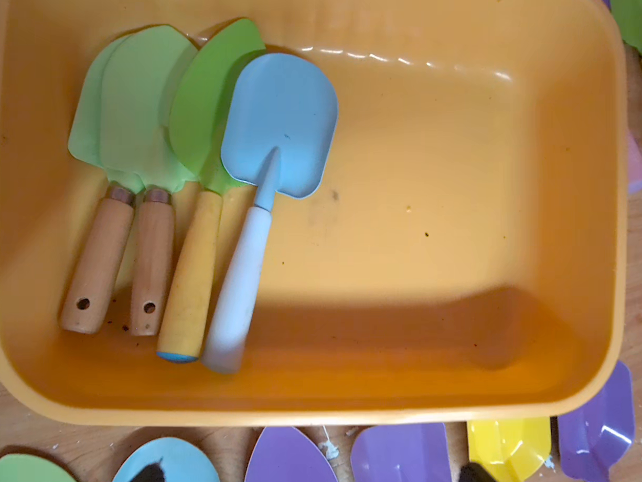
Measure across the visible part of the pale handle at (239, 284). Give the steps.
True size ≈ 10.3 cm
Opposite edges: (218, 372), (258, 207)
Apparent size = √((258 − 218)² + (372 − 207)²) = 170 px
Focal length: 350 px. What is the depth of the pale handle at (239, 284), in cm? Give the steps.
Depth = focal length × true size / apparent size = 350 × 10.3 / 170 = 21.2 cm
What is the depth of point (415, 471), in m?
0.248
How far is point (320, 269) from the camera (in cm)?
26.0
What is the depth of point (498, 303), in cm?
27.9
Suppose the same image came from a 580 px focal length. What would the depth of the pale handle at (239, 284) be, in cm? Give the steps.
Depth = focal length × true size / apparent size = 580 × 10.3 / 170 = 35.1 cm
